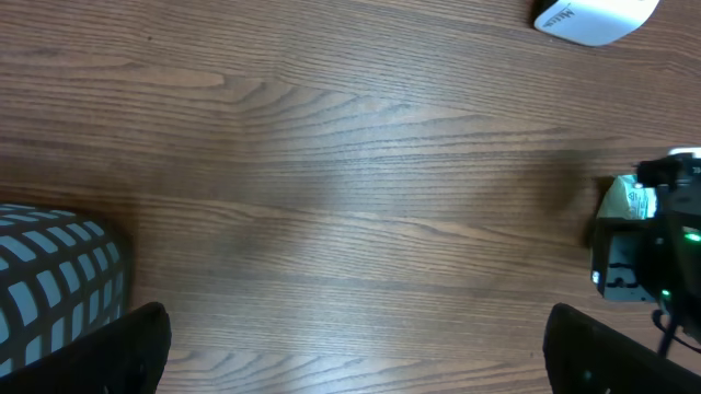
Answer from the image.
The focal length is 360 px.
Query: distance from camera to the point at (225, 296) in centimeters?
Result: 36.9
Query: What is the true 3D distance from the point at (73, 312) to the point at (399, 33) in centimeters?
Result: 35.8
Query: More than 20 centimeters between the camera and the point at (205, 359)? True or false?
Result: True
